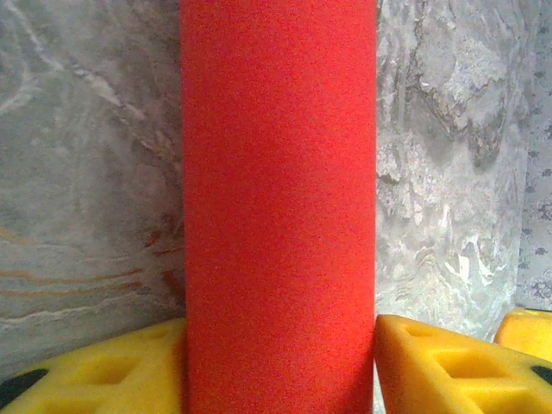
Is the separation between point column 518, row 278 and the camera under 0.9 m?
Yes.
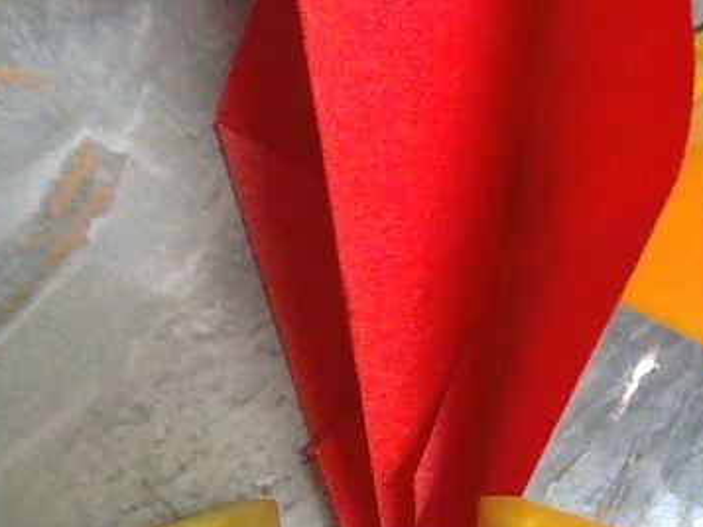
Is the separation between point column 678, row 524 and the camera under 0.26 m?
Yes.
